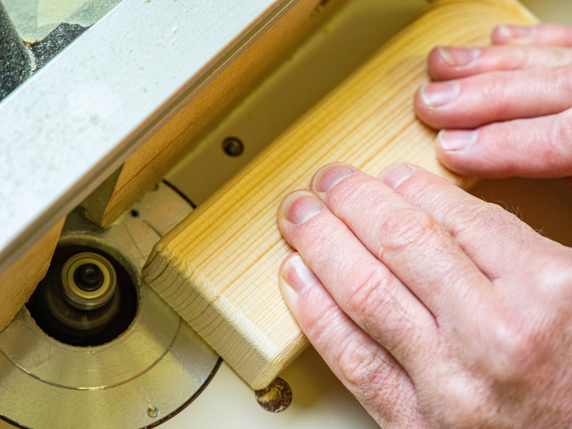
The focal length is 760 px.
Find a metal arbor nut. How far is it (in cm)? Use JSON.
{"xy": [84, 290], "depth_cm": 31.2}
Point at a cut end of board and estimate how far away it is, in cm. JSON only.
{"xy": [219, 319], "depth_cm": 29.9}
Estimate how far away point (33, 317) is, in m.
0.311
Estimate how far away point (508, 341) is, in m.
0.273
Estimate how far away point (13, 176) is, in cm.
23.3
